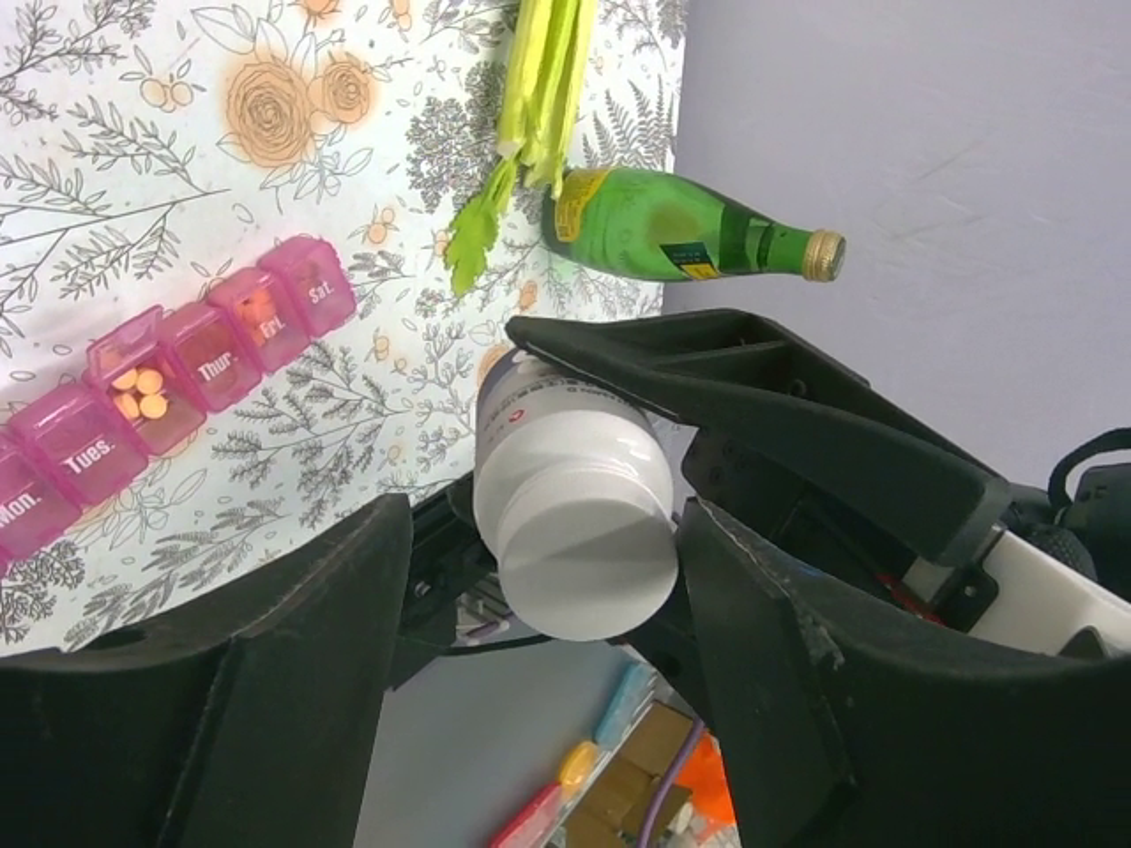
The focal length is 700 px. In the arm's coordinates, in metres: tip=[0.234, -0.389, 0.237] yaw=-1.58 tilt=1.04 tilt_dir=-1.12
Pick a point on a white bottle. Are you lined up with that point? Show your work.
White bottle: pixel (571, 463)
Spot straight below the gripper: (545, 514)
Gap right in the image ≈ 0.010 m
Gap up in the image ≈ 0.008 m
Image right, in the arm's axes = (cos(yaw), sin(yaw)) = (cos(-1.58), sin(-1.58)) = (-0.009, -1.000)
Image up, in the arm's axes = (-sin(yaw), cos(yaw)) = (1.000, -0.009)
Move = gap right · image right + gap up · image up = 0.010 · (-0.009, -1.000) + 0.008 · (1.000, -0.009) = (0.008, -0.010) m
Goal = tip + move = (0.234, -0.389) + (0.008, -0.010) = (0.242, -0.399) m
Length of the move = √(0.008² + (-0.010)²) = 0.013 m
Lined up (within 0.02 m)? 0.013 < 0.02, so yes
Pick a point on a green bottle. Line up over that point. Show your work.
Green bottle: pixel (626, 221)
Spot straight below the gripper: (545, 514)
Gap right in the image ≈ 0.281 m
Gap up in the image ≈ 0.002 m
Image right, in the arm's axes = (cos(yaw), sin(yaw)) = (cos(-1.58), sin(-1.58)) = (-0.009, -1.000)
Image up, in the arm's axes = (-sin(yaw), cos(yaw)) = (1.000, -0.009)
Move = gap right · image right + gap up · image up = 0.281 · (-0.009, -1.000) + 0.002 · (1.000, -0.009) = (-0.001, -0.281) m
Goal = tip + move = (0.234, -0.389) + (-0.001, -0.281) = (0.233, -0.670) m
Length of the move = √((-0.001)² + (-0.281)²) = 0.281 m
Already lined up (within 0.02 m)? 0.281 ≥ 0.02, so no
